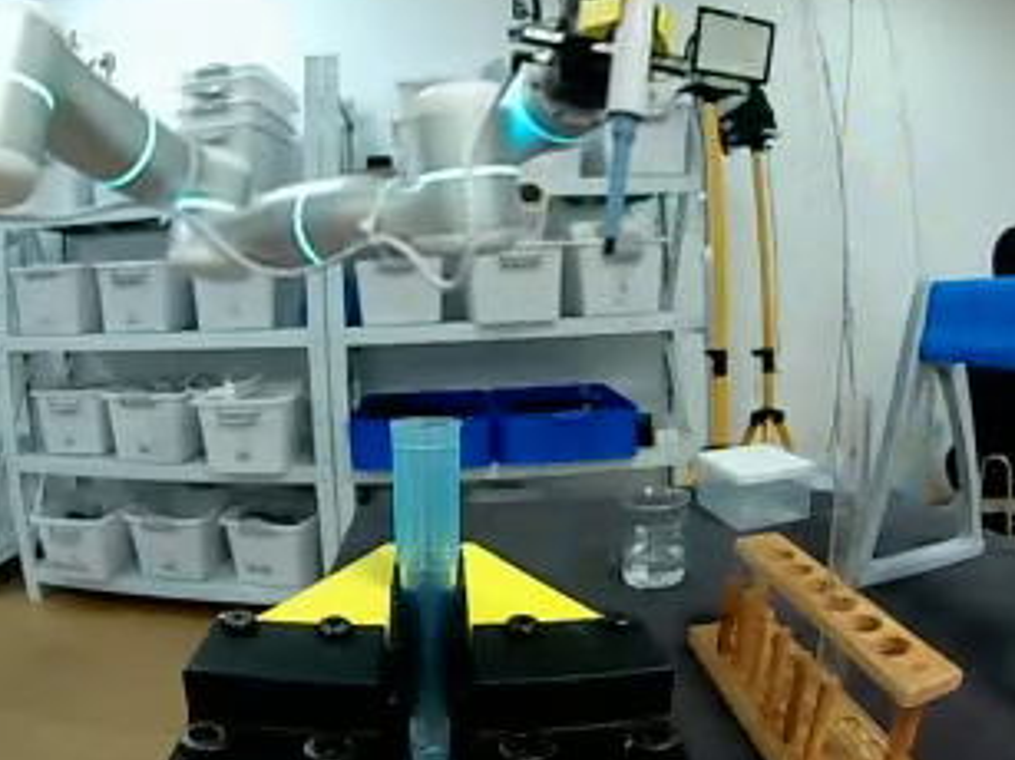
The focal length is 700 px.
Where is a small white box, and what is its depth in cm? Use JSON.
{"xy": [510, 289], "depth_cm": 197.4}
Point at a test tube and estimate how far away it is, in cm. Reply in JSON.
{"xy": [424, 576], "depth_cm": 10.8}
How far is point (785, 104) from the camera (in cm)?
254.1
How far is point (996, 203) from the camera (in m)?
2.518
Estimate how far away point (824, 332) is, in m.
2.502
